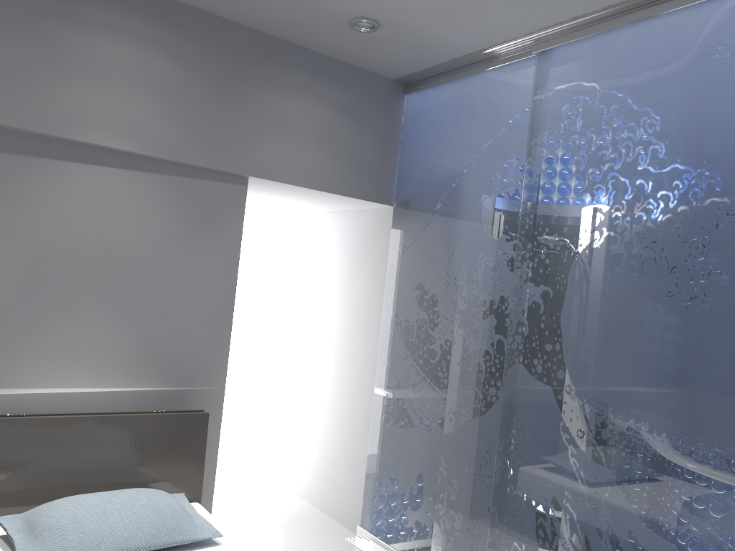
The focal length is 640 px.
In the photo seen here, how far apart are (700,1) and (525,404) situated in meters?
1.75

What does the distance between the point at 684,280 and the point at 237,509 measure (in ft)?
9.91

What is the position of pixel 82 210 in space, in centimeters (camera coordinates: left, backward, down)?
(128, -286, -29)

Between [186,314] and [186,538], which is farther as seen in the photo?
[186,314]

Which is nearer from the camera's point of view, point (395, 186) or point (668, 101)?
point (668, 101)

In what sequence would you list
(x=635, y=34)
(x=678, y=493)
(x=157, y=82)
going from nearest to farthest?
(x=678, y=493) → (x=635, y=34) → (x=157, y=82)

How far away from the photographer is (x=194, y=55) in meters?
3.08

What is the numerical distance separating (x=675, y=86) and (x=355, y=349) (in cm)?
237

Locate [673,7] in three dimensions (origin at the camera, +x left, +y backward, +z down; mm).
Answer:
(-1177, -2447, -1031)

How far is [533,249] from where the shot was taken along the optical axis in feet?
9.50

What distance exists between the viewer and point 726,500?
6.96 feet

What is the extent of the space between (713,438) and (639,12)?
65.7 inches

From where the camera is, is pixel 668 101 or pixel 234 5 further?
pixel 234 5

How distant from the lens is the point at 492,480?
2.96m

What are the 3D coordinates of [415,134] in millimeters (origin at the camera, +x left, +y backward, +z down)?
(-284, -3725, -825)

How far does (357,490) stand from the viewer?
3.89m

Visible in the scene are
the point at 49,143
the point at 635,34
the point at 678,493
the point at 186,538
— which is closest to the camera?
the point at 678,493

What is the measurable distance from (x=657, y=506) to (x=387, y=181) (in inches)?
89.1

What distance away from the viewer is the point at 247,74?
10.7 ft

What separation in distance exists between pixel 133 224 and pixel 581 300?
205cm

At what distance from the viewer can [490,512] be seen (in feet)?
9.67

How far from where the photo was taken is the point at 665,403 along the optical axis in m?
2.32

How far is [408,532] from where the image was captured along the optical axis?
11.3 feet
